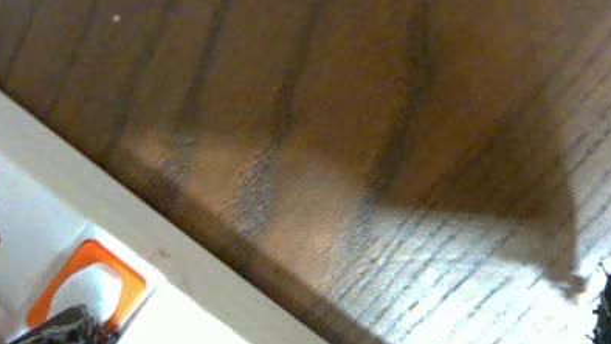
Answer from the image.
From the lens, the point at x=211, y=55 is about 10.2 cm away.
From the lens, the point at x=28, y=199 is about 9.8 cm away.
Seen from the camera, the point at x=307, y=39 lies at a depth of 9.8 cm.
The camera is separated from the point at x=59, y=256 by 9.9 cm.
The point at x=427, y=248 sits 10.8 cm from the camera.
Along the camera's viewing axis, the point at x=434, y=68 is 9.5 cm out.
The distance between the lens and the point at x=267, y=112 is 10.4 cm.
